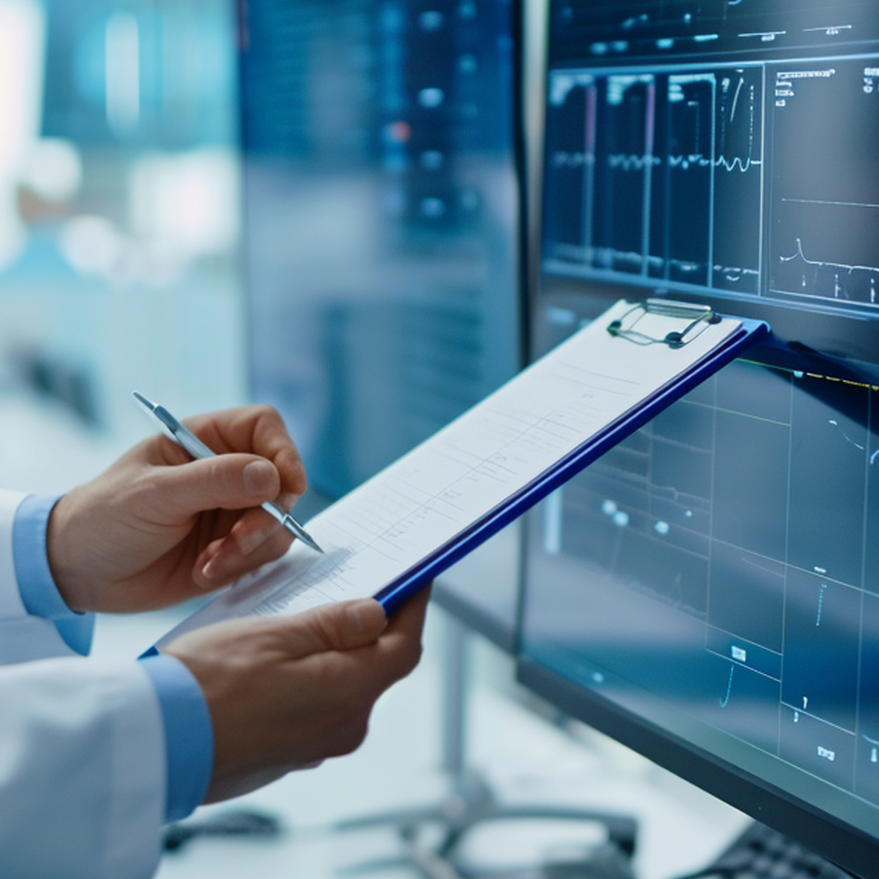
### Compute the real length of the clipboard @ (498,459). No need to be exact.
My estimate is 12in.

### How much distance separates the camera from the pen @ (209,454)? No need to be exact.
The pen @ (209,454) sits about 34in away.

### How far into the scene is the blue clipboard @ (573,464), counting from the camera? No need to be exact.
Its depth is about 28in.

